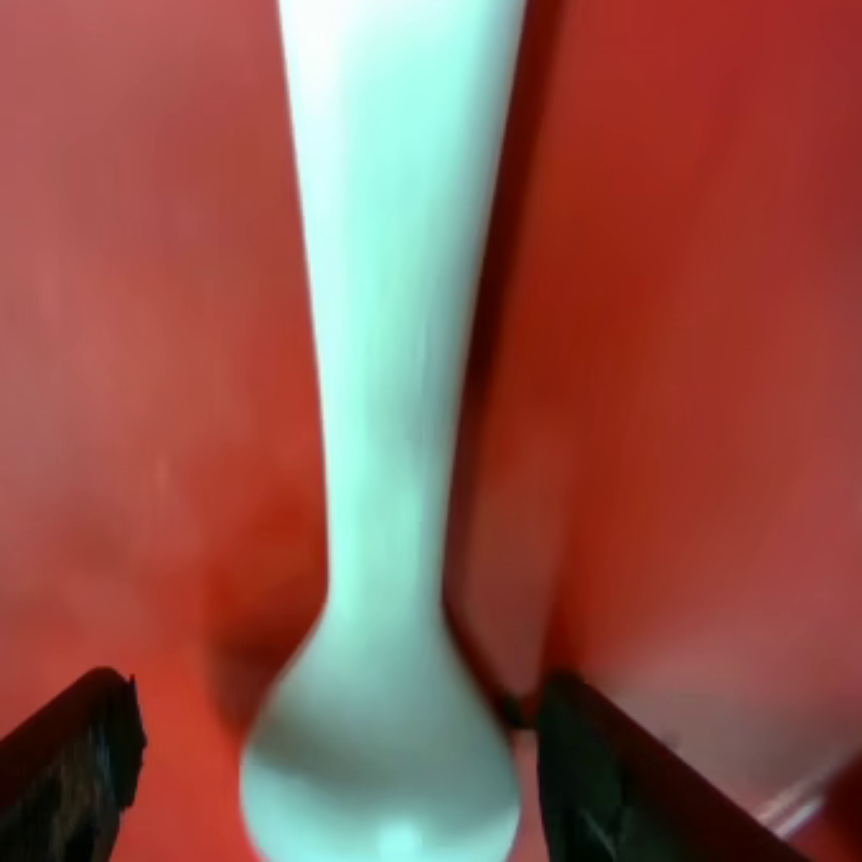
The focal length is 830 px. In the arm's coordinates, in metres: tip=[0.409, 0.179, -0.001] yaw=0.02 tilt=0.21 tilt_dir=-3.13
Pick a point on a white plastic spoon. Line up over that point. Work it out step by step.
White plastic spoon: at (377, 774)
Going straight down, the gripper lands at: (332, 704)
Error right in the image ≈ 0.006 m
Error up in the image ≈ -0.008 m
Image right, in the arm's axes = (cos(yaw), sin(yaw)) = (cos(0.02), sin(0.02)) = (1.000, 0.020)
Image up, in the arm's axes = (-sin(yaw), cos(yaw)) = (-0.020, 1.000)
Move = error right × image right + error up × image up = 0.006 × (1.000, 0.020) + (-0.008) × (-0.020, 1.000) = (0.006, -0.008) m
Goal = tip + move = (0.409, 0.179) + (0.006, -0.008) = (0.415, 0.171) m
Length of the move = √(0.006² + (-0.008)²) = 0.010 m
Lined up to begin with (within 0.02 m)? 0.010 < 0.02, so yes
